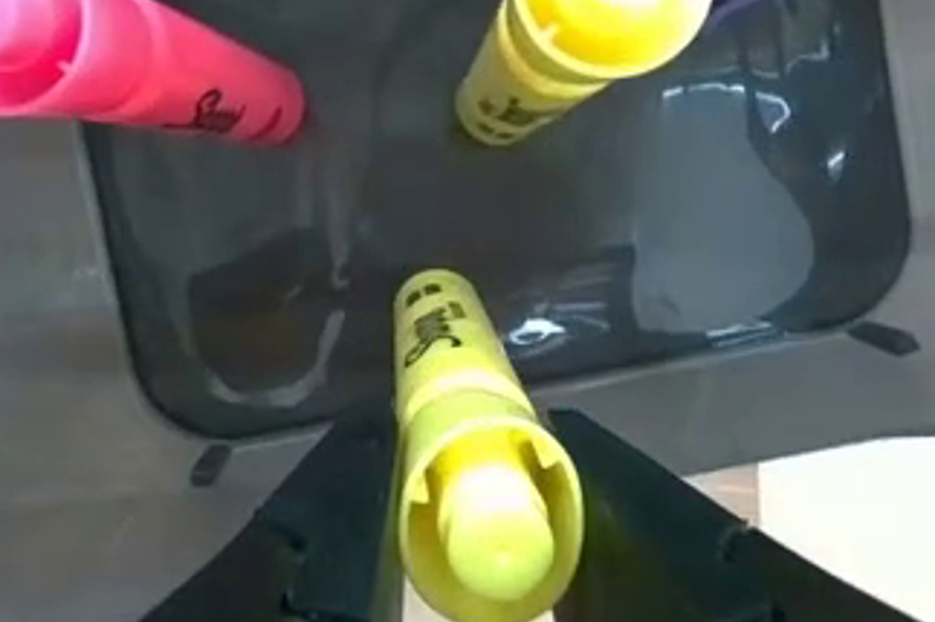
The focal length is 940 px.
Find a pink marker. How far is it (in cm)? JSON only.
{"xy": [39, 41], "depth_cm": 8.5}
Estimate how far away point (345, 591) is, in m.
0.065
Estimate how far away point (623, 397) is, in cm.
21.1
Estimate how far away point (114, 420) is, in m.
0.211
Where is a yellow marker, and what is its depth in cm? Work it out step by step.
Position in the image: (490, 501)
Opposite edges: (399, 449), (558, 446)
Span in pixels = √((558 - 399)² + (449 - 446)²) = 159 px
Real span ≈ 1.5 cm
Distance from the camera = focal length × real span / span in pixels = 940 × 1.5 / 159 = 8.9 cm
